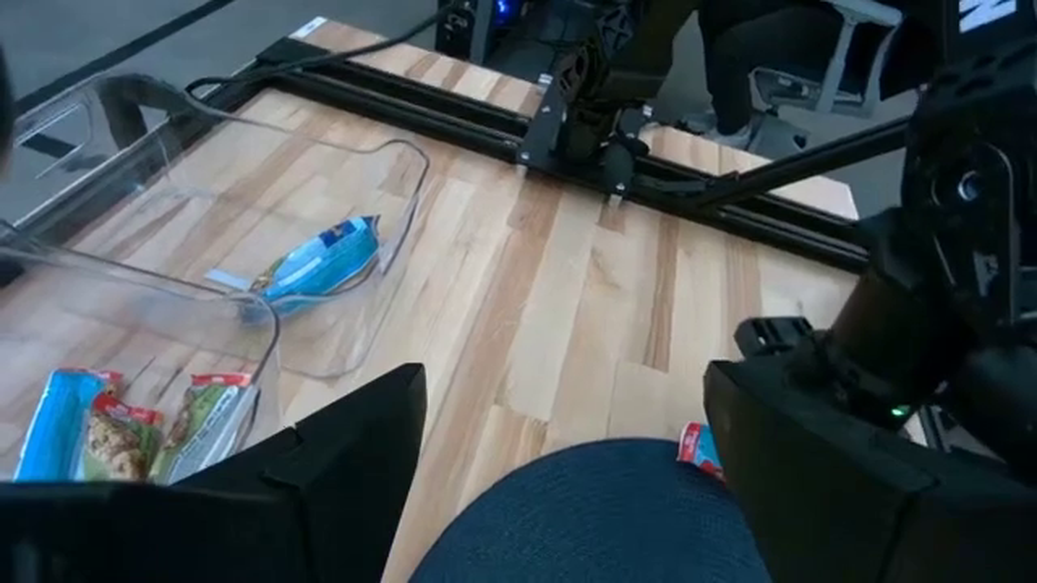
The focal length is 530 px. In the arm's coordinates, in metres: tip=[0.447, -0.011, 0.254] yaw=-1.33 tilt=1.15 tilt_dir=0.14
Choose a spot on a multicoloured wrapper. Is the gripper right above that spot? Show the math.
Multicoloured wrapper: at (221, 394)
Going straight down, the gripper lands: below the picture
Error right in the picture ≈ -0.157 m
Error up in the picture ≈ 0.123 m
Picture right, in the arm's axes = (cos(yaw), sin(yaw)) = (cos(-1.33), sin(-1.33)) = (0.238, -0.971)
Picture up, in the arm's axes = (-sin(yaw), cos(yaw)) = (0.971, 0.238)
Move = error right × picture right + error up × picture up = -0.157 × (0.238, -0.971) + 0.123 × (0.971, 0.238) = (0.082, 0.182) m
New position = tip + move = (0.447, -0.011) + (0.082, 0.182) = (0.529, 0.171) m
Length of the move = √(0.082² + 0.182²) = 0.200 m
Lined up (within 0.02 m)? 0.200 ≥ 0.02, so no
